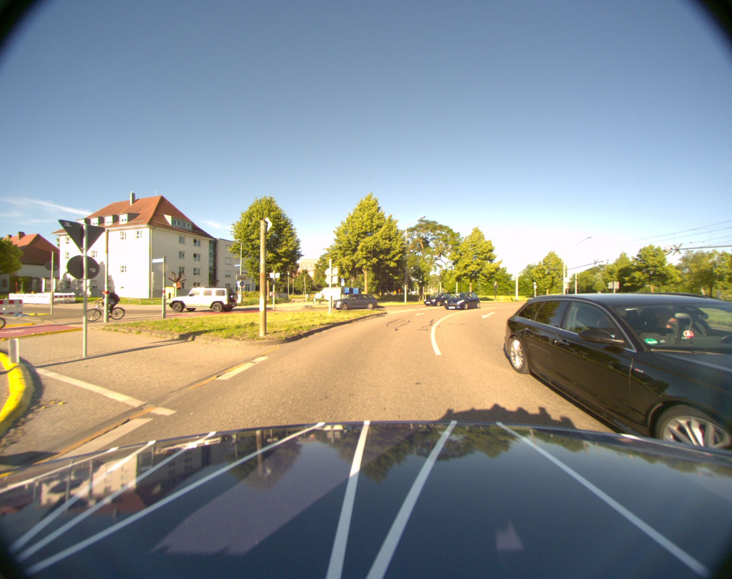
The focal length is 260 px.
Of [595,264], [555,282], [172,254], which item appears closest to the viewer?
[595,264]

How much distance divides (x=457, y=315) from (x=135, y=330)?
17.4 meters

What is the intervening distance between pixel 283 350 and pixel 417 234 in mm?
42909

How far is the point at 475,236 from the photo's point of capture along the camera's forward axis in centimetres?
3940

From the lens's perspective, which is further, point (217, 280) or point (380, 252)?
point (217, 280)

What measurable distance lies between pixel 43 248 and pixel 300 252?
234 ft

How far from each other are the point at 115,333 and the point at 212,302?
9695 mm

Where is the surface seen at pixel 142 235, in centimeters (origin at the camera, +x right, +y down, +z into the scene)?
(-3573, -894, 4087)

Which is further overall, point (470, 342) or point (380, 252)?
point (380, 252)

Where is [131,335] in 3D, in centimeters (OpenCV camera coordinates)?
(-875, 159, 954)

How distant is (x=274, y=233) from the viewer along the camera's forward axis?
2681cm

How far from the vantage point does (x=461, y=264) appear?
3954cm

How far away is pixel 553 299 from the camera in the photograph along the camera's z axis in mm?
50253

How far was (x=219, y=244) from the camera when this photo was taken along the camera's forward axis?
2079 inches

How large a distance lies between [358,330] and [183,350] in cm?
611

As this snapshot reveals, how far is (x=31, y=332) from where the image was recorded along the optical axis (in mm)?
10578

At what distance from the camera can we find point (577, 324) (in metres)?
3.51

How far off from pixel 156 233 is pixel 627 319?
2133 inches

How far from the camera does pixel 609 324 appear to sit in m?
3.42

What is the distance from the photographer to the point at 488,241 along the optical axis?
38.8 metres

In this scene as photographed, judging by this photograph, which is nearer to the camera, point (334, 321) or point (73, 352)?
point (73, 352)

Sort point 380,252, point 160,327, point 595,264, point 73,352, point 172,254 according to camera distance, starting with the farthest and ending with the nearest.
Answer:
point 172,254 → point 595,264 → point 380,252 → point 160,327 → point 73,352

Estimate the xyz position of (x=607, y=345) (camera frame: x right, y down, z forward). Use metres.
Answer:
(3.52, 0.78, 3.78)
